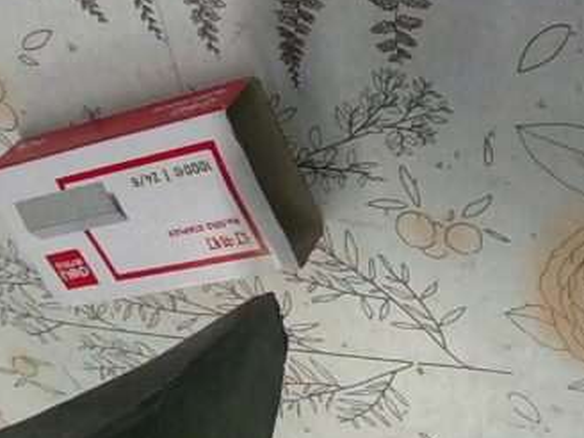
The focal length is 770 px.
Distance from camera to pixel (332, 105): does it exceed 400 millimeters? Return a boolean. False
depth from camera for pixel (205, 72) 16.6 centimeters.
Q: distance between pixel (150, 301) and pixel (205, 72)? 7.2 centimeters.
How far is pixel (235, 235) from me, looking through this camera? 16.5 centimeters.
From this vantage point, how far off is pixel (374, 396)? 19.9 centimeters.
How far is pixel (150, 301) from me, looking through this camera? 21.2 centimeters.
